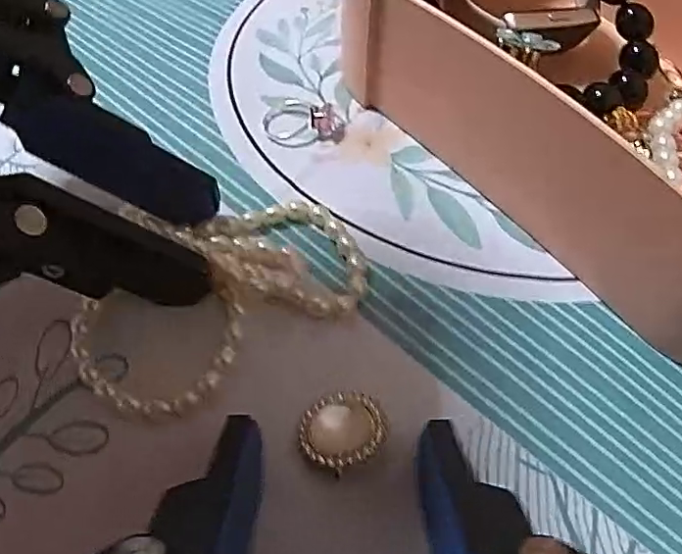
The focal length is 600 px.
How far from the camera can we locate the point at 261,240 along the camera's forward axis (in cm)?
16.4

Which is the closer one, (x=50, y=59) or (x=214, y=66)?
(x=50, y=59)

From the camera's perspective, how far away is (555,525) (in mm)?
123

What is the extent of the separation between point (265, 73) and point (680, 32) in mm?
170

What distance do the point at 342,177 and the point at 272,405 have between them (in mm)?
73

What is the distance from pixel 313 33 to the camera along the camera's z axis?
0.220 meters

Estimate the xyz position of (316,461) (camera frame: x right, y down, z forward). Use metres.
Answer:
(-0.005, 0.041, 0.131)

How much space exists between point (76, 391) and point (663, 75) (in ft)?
0.781

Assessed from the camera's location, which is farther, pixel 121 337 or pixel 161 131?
pixel 161 131

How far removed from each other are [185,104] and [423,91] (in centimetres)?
8.2

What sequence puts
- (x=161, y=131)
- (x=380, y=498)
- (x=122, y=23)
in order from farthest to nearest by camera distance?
(x=122, y=23) > (x=161, y=131) > (x=380, y=498)

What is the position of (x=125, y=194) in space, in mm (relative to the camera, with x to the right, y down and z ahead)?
(-56, -22, 149)

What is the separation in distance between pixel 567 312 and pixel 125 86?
0.547 feet

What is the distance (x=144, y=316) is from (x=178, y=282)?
16mm

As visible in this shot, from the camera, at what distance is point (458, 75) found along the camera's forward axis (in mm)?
154

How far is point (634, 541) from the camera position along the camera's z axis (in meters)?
0.120

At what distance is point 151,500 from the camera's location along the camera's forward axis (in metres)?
0.125

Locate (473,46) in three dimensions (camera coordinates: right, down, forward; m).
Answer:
(0.034, -0.058, 0.143)

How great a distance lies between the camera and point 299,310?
15.3cm

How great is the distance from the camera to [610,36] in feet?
0.732

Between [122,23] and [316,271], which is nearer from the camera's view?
[316,271]

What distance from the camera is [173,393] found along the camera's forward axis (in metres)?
0.139

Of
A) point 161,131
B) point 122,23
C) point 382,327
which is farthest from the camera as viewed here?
point 122,23
